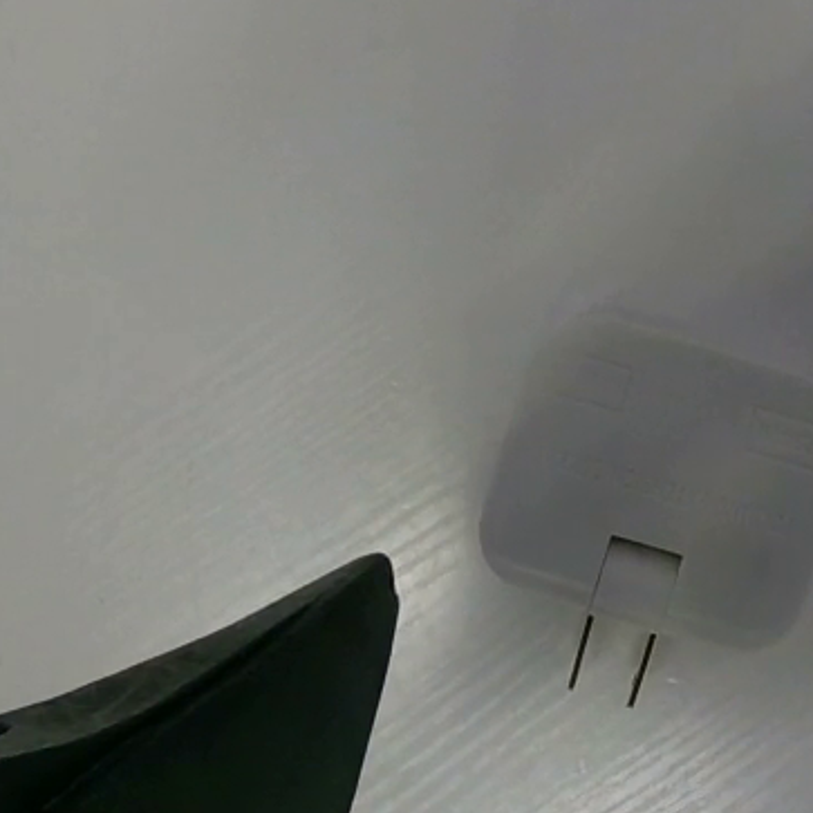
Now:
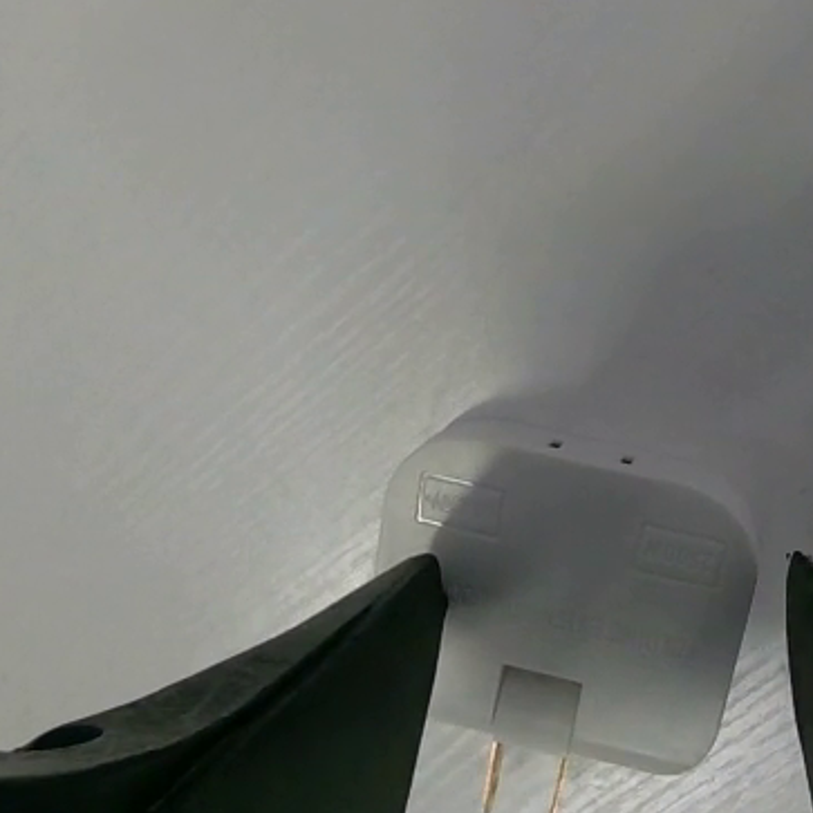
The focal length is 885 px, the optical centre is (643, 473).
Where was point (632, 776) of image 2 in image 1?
[705, 674]
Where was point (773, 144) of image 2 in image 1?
out of view
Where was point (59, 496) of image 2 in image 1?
[177, 378]
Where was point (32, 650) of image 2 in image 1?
[122, 533]
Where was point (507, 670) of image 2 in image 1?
[613, 541]
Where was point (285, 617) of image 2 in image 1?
[386, 506]
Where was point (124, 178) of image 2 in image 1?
[290, 86]
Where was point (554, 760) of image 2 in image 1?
[632, 657]
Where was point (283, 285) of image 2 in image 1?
[427, 192]
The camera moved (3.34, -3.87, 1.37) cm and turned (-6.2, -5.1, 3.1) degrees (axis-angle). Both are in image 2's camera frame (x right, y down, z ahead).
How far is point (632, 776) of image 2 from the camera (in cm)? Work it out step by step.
In image 1: (705, 674)
Lens distortion: small
Corrected for the turn = (705, 674) rotated by (6.2, 5.1, -3.1) degrees = (791, 571)
Parallax in y = 571 − 776 = -205 px
Pixels from centre = 571 − 473 = 98 px
Depth = (focal length × move down − pixels from centre × move ahead) / parallax = (885 × (-3.87) − 98 × 1.37) / (-205) = (-3424.95 − 134.26) / (-205) = -3559.21 / (-205) = 17.4 cm
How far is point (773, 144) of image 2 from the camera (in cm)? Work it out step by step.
In image 1: out of view, so can't triangulate
Estimated depth ≈ 14.4 cm
